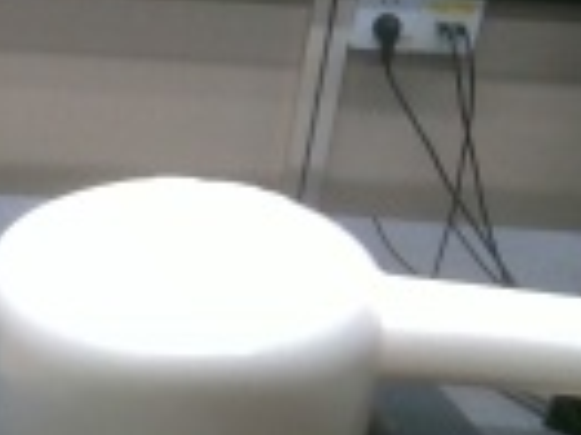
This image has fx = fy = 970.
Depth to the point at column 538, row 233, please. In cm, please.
It's about 167.7 centimetres away.
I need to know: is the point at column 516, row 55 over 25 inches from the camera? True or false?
True
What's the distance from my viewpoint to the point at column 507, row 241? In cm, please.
It's roughly 172.7 centimetres from the lens.
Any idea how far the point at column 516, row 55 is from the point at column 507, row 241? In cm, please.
~35.9 centimetres
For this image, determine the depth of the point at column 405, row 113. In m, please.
That's 1.508 metres.
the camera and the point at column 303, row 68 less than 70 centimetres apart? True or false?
False
